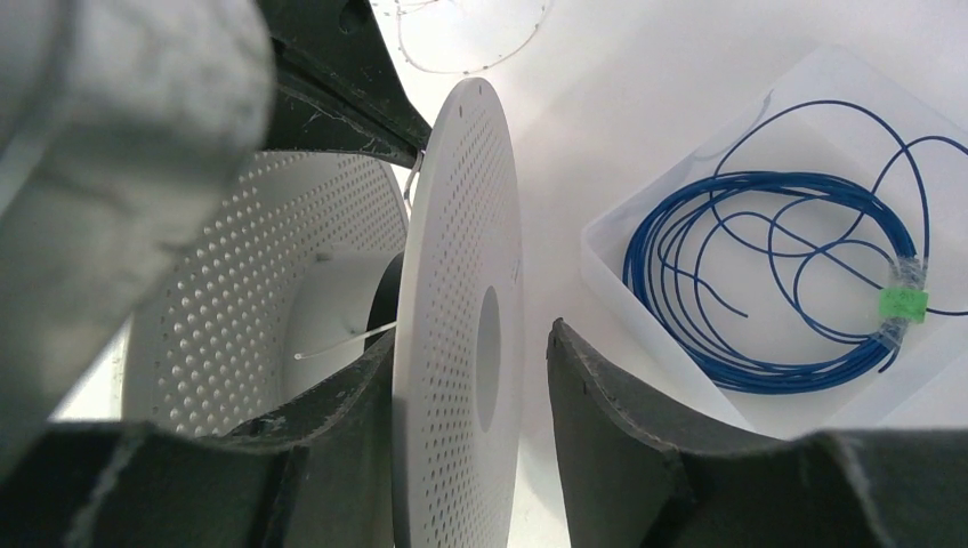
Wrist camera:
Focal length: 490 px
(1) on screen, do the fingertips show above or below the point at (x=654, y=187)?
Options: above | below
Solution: below
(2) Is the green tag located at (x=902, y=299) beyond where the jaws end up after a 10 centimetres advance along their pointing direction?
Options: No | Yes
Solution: No
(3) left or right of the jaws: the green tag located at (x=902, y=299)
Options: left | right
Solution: right
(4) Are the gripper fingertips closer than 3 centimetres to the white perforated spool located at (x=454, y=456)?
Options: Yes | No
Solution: No
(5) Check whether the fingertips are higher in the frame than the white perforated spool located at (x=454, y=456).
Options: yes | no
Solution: yes
